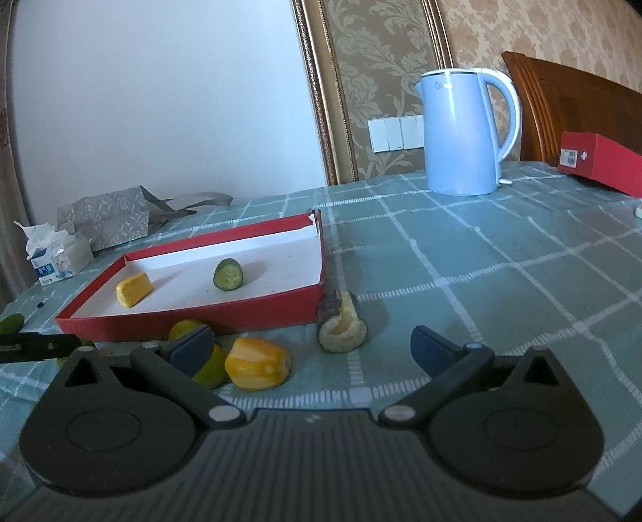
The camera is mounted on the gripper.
depth of point (557,315) Answer: Depth: 17.2 cm.
how far away is the red tray near (192,317) from the camera in this shot
If something is missing from the image, reply "unknown". Answer: That's 22.9 cm.
